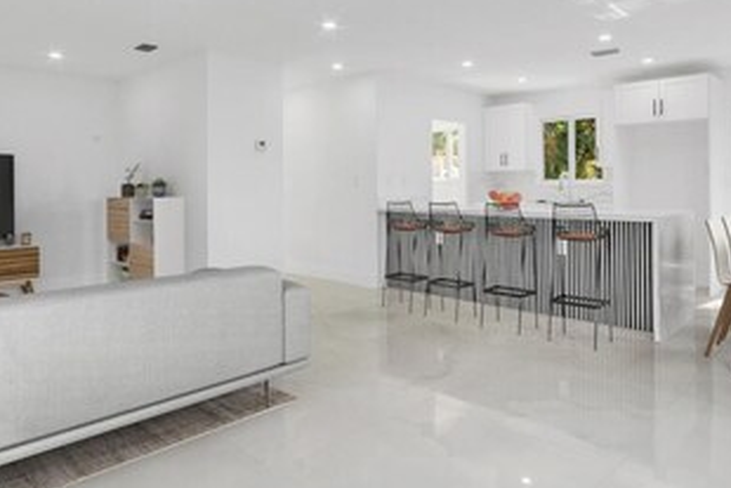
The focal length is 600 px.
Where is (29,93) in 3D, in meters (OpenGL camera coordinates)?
(-3.96, 1.81, -6.94)

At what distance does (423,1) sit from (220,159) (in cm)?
273

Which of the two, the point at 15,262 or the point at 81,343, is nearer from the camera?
the point at 81,343

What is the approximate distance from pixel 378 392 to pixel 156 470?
4.45ft

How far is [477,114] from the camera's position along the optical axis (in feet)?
28.4

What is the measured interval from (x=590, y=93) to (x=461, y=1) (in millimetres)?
4236

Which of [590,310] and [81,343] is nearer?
[81,343]

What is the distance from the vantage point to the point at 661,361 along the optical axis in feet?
14.0

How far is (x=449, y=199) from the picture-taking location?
8.31 m

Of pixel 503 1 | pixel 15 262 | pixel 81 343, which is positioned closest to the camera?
pixel 81 343

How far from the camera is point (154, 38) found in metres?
5.48

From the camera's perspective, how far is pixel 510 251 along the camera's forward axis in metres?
5.77

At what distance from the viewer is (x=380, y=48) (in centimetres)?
584

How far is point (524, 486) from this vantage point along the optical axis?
2.57m

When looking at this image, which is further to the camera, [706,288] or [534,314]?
[706,288]

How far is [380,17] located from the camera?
4.79 metres

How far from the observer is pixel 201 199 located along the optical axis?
607 cm

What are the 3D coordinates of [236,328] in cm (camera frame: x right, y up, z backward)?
(-68, -43, -323)

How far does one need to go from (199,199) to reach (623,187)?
520 cm

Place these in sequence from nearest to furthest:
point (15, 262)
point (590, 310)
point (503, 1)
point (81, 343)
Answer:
point (81, 343), point (503, 1), point (590, 310), point (15, 262)

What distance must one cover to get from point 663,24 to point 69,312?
505 centimetres

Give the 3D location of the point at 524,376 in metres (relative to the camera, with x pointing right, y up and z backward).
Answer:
(1.03, -0.83, -3.97)

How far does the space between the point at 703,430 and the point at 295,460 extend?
80.0 inches
